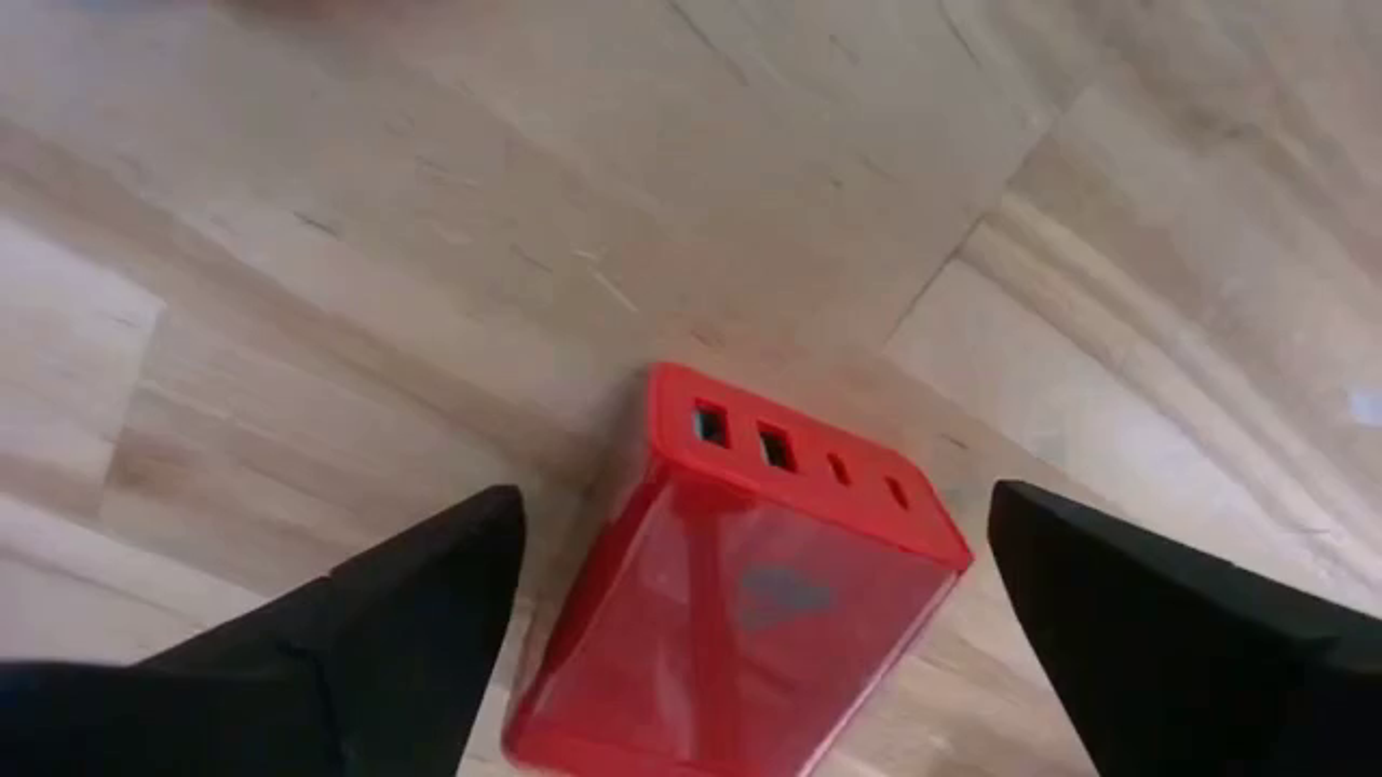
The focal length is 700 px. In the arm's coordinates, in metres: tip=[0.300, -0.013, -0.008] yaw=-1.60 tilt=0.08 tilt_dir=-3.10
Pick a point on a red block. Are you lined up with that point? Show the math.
Red block: at (748, 583)
Going straight down, the gripper lands at: (773, 505)
Error right in the picture ≈ -0.005 m
Error up in the picture ≈ 0.004 m
Picture right, in the arm's axes = (cos(yaw), sin(yaw)) = (cos(-1.60), sin(-1.60)) = (-0.029, -1.000)
Picture up, in the arm's axes = (-sin(yaw), cos(yaw)) = (1.000, -0.029)
Move = error right · picture right + error up · picture up = -0.005 · (-0.029, -1.000) + 0.004 · (1.000, -0.029) = (0.004, 0.005) m
Target = tip + move = (0.300, -0.013) + (0.004, 0.005) = (0.304, -0.008) m
Length of the move = √(0.004² + 0.005²) = 0.006 m
Lined up (within 0.02 m)? 0.006 < 0.02, so yes
